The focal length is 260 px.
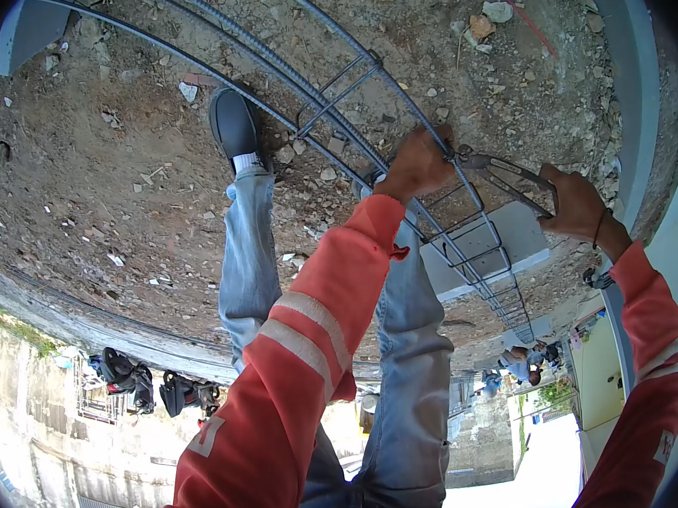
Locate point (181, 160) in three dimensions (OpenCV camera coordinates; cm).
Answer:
(-39.6, -23.9, 55.2)

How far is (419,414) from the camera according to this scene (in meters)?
0.316

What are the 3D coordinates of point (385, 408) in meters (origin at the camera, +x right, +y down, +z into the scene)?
(0.077, 0.245, 0.365)

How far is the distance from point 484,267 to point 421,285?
16.61 inches

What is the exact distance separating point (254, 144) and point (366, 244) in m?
0.373

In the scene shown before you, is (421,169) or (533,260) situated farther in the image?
(533,260)

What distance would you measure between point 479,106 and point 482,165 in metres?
0.305

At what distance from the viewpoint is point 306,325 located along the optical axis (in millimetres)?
203

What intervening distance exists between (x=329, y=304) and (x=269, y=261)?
0.274 meters

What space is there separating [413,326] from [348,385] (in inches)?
8.09

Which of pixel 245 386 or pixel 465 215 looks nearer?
pixel 245 386

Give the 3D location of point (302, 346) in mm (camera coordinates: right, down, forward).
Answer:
(-28, 71, 193)

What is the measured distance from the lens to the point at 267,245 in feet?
1.564

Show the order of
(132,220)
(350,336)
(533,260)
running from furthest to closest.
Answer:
(132,220) > (533,260) > (350,336)

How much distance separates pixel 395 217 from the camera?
287mm

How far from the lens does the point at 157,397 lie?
505.6 centimetres

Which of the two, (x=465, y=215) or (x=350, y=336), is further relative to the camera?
(x=465, y=215)

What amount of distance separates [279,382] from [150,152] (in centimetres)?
65.4

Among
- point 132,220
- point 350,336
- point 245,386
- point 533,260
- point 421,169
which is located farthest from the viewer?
point 132,220

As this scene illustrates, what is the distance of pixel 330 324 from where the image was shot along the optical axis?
8.40 inches

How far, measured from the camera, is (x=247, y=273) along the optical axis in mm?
435

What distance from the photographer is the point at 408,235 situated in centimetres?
50.2

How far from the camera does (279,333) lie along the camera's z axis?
202mm
